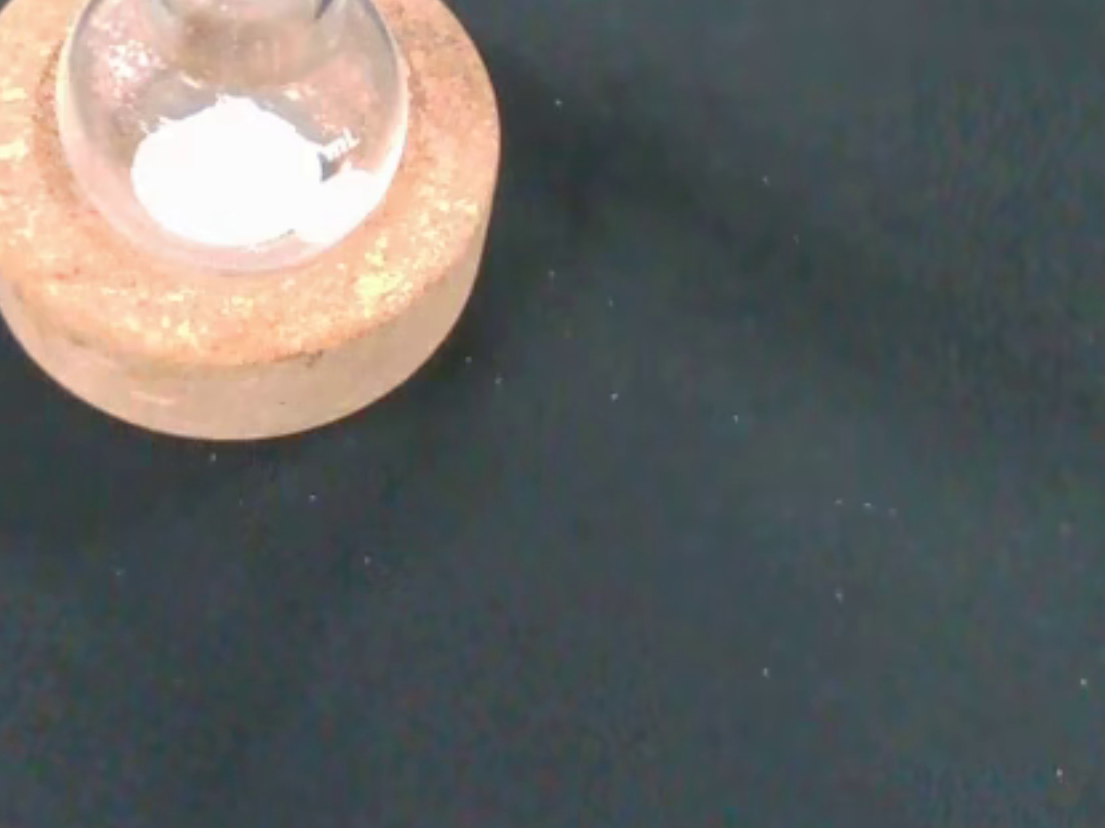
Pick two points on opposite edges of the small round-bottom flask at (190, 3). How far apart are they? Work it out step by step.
True size ≈ 3.9 cm
Opposite edges: (89, 3), (371, 3)
Apparent size = 371 − 89 = 282 px
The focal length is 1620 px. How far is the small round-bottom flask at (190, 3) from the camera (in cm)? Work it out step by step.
Depth = focal length × true size / apparent size = 1620 × 3.9 / 282 = 22.4 cm
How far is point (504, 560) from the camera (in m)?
0.247
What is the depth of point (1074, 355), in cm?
28.2
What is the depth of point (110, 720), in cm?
22.7
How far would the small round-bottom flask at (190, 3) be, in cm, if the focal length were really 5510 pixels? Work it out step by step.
Depth = focal length × true size / apparent size = 5510 × 3.9 / 282 = 76.2 cm
